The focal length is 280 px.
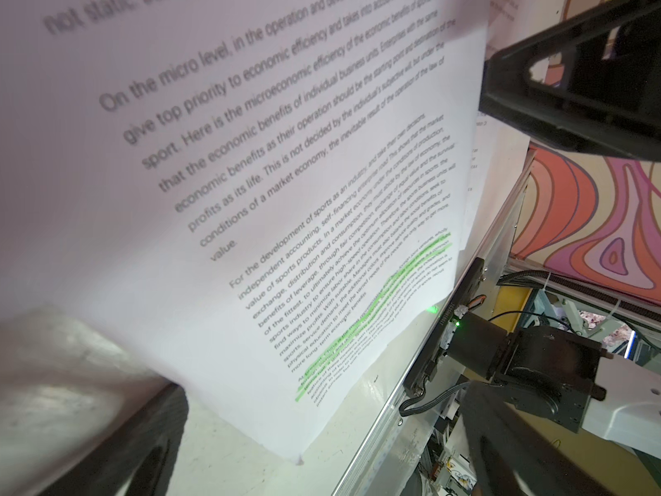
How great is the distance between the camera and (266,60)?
76 mm

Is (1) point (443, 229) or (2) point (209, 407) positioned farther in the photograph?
(1) point (443, 229)

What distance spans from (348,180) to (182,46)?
0.073 meters

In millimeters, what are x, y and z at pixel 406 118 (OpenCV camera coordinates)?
(36, -57, 131)

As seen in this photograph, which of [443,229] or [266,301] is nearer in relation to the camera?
[266,301]

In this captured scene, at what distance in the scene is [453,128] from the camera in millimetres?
169

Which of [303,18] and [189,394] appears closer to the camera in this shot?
[303,18]

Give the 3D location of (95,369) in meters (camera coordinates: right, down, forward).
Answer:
(-0.063, 0.030, 0.072)

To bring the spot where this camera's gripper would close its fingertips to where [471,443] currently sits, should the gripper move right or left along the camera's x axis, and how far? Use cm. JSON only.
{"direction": "right", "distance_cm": 5.0}

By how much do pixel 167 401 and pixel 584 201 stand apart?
0.615 meters

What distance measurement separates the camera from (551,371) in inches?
11.15

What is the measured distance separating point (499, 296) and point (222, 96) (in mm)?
828

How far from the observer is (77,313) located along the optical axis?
6.5cm

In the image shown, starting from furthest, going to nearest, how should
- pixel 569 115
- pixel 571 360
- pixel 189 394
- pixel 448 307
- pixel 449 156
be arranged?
pixel 448 307
pixel 571 360
pixel 449 156
pixel 569 115
pixel 189 394

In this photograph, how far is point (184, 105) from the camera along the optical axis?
0.214 feet

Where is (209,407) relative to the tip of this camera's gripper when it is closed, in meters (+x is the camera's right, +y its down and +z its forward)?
(-0.044, 0.010, 0.015)

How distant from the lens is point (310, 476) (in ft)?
0.710

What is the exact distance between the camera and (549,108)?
12.2 centimetres

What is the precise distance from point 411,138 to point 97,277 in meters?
0.136

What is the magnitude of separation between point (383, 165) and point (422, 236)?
8.4 centimetres

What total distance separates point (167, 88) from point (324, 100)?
5.0 centimetres

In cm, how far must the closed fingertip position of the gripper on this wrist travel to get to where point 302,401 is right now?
7.6

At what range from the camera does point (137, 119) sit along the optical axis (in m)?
0.060

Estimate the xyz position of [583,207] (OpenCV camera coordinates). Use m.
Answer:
(0.420, -0.063, 0.478)

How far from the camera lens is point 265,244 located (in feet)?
0.328

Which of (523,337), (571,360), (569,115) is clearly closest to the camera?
(569,115)

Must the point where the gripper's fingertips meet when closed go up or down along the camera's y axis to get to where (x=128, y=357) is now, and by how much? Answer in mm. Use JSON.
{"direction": "up", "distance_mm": 20}
